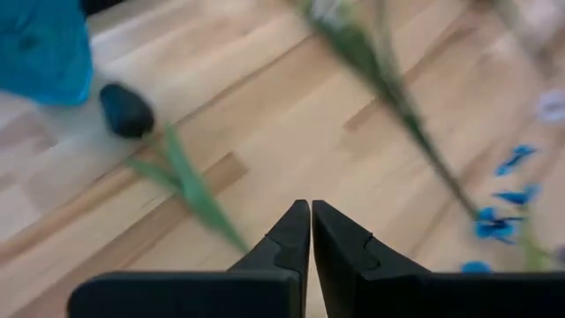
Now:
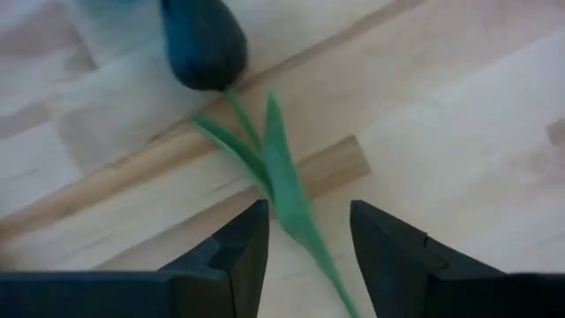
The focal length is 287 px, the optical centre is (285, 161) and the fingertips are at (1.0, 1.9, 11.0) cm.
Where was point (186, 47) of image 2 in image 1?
[117, 111]
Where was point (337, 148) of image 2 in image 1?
[223, 161]
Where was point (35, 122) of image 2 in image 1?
[4, 186]
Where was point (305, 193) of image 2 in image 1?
[210, 193]
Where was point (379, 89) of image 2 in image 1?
[241, 123]
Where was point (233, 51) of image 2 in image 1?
[146, 111]
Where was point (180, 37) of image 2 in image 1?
[112, 109]
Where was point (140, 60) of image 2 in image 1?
[85, 135]
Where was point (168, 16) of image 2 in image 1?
[105, 101]
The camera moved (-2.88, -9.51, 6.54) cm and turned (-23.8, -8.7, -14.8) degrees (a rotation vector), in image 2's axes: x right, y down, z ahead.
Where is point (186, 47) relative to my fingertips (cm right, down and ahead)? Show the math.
In image 1: (117, 111)
Lens distortion: small
Without the rotation = (117, 111) rotated by (23.8, 8.7, 14.8) degrees = (180, -64)
Parallax in y = -64 - 47 = -111 px
Pixels from centre = -64 - 161 = -225 px
Depth = (focal length * move down - pixels from centre * move ahead) / parallax = (287 * (-9.51) - (-225) * 6.54) / (-111) = (-2729.37 - (-1471.5)) / (-111) = -1257.87 / (-111) = 11.3 cm
Right of the camera = (x - centre x) * depth / focal length = (186 - 285) * 11.3 / 287 = -3.9 cm
Down from the camera = (y - centre y) * depth / focal length = (47 - 161) * 11.3 / 287 = -4.5 cm
Offset = (right, down, depth) - fingertips = (-3.9, -4.5, 11.3) - (1.0, 1.9, 11.0) = (-4.9, -6.4, 0.3) cm
Would the fingertips close on that exact spot? no
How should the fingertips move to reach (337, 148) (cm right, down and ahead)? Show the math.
In image 1: (223, 161)
Lens distortion: small
Without the rotation = (223, 161) rotated by (23.8, 8.7, 14.8) degrees = (282, 25)
Parallax in y = 25 - 148 = -123 px
Pixels from centre = 25 - 161 = -136 px
Depth = (focal length * move down - pixels from centre * move ahead) / parallax = (287 * (-9.51) - (-136) * 6.54) / (-123) = (-2729.37 - (-889.44)) / (-123) = -1839.93 / (-123) = 15.0 cm
Right of the camera = (x - centre x) * depth / focal length = (337 - 285) * 15.0 / 287 = 2.7 cm
Down from the camera = (y - centre y) * depth / focal length = (148 - 161) * 15.0 / 287 = -0.7 cm
Offset = (right, down, depth) - fingertips = (2.7, -0.7, 15.0) - (1.0, 1.9, 11.0) = (1.7, -2.6, 4.0) cm
Would the fingertips close on that exact spot? no
